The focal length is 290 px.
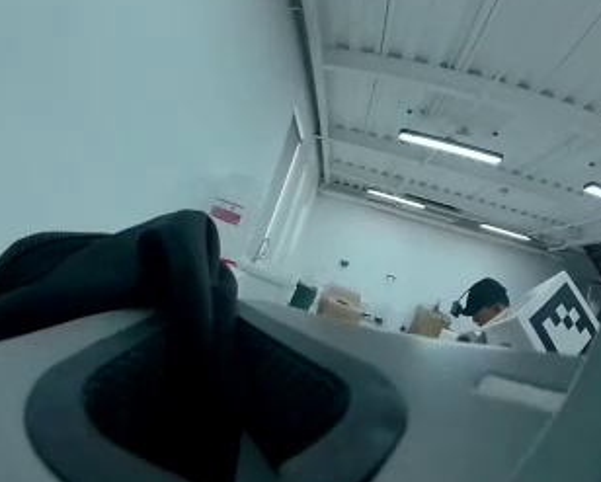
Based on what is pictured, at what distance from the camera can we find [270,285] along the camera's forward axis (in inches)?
98.88

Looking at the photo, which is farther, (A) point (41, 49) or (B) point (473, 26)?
(B) point (473, 26)

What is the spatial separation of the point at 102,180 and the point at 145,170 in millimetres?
214

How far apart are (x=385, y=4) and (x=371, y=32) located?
0.360 metres

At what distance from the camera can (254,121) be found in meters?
1.906

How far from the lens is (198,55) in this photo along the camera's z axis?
102.3 centimetres

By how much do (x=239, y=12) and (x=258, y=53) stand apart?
0.391m

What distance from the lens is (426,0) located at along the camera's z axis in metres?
1.738

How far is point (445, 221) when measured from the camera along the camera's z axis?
20.164 ft

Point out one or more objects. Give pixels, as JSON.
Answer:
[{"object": "black backpack strap", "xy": [190, 307]}]

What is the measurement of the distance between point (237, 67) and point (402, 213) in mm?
5388

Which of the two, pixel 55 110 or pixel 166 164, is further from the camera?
pixel 166 164

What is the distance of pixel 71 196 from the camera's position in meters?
0.683

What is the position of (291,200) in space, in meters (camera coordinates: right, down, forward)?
(-0.121, -0.612, 4.511)

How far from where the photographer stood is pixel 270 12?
157.0cm

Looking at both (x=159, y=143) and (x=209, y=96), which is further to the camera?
(x=209, y=96)

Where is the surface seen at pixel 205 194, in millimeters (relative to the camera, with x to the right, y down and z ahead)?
(-516, -249, 1560)

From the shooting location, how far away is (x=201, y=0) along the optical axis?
2.942 ft
